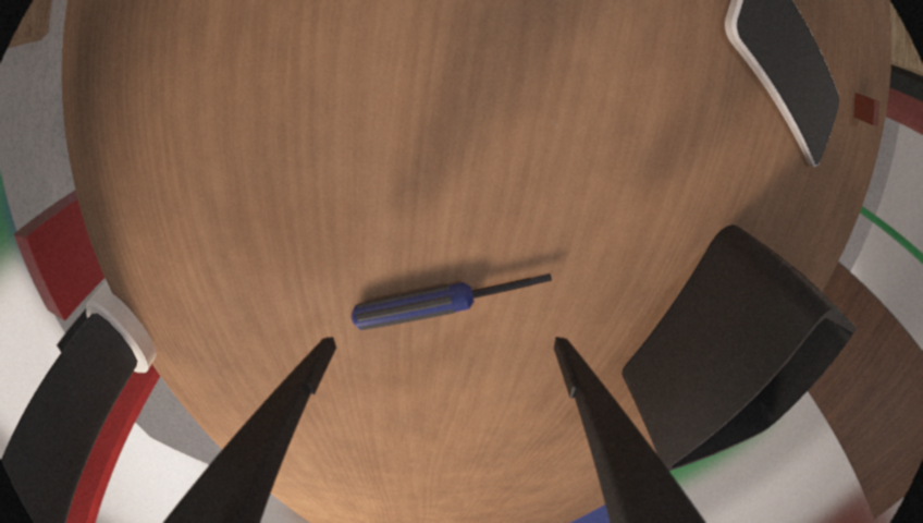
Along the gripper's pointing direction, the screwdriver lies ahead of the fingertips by 1.2 inches.
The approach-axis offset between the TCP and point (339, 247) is 1.5 inches.
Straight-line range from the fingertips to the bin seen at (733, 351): 6.3 inches.
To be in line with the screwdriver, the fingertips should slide 0.3 inches left.
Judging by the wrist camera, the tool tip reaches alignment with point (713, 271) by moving up.
